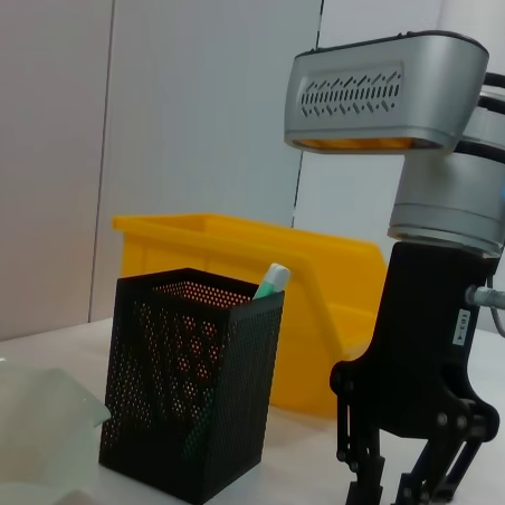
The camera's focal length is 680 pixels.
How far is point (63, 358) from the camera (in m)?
0.573
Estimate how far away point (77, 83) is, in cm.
61.1
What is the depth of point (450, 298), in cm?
32.0
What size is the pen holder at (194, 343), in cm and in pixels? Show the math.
True span ≈ 13.5 cm
Edges: (171, 494), (203, 273)
Span in pixels = √((203 - 171)² + (494 - 273)²) = 223 px
